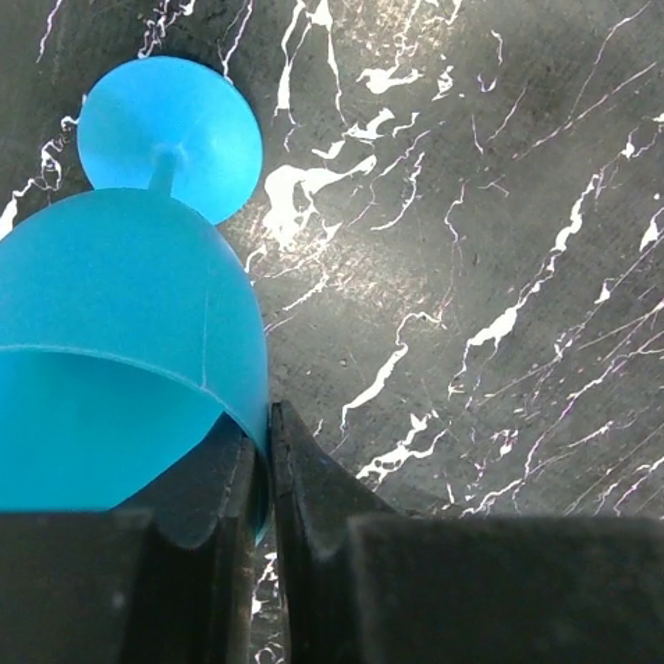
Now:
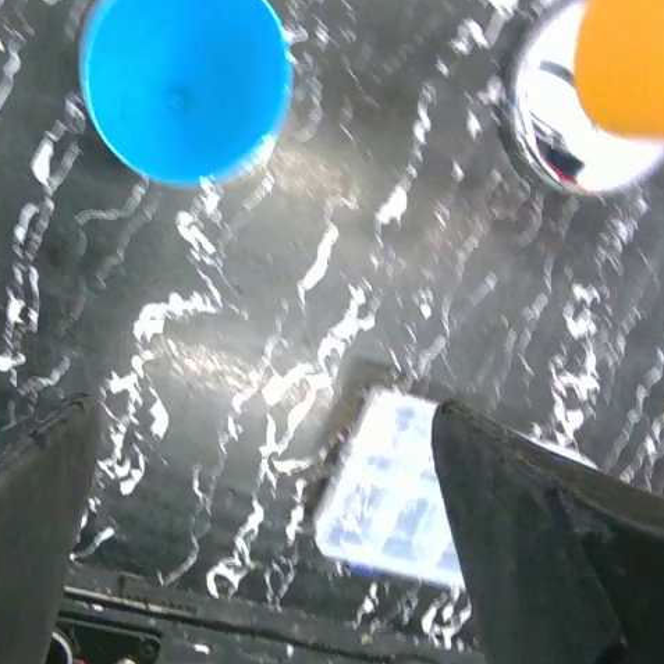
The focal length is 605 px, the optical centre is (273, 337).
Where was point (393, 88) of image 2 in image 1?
[537, 171]
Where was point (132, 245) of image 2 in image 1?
hidden
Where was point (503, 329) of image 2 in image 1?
[604, 479]
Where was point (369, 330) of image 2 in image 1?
[424, 459]
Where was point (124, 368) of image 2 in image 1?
hidden
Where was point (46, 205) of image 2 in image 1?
hidden
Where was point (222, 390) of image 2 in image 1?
hidden
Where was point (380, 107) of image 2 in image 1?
[511, 197]
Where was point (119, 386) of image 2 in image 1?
hidden
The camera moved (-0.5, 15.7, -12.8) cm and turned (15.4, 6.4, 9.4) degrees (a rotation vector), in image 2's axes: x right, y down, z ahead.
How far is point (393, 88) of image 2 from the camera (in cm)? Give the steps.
In image 1: (537, 171)
Lens distortion: small
Without the rotation = (537, 171) rotated by (-15.4, -6.4, -9.4) degrees = (436, 308)
Parallax in y = 308 - 88 = 220 px
Pixels from centre = 308 - 337 = -29 px
Depth = (focal length · move down - pixels from centre · move ahead) / parallax = (605 · 15.7 - (-29) · (-12.8)) / 220 = (9498.5 - 371.2) / 220 = 9127.3 / 220 = 41.5 cm
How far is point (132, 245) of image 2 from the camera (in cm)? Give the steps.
In image 1: hidden, so can't triangulate
Depth ≈ 41.2 cm
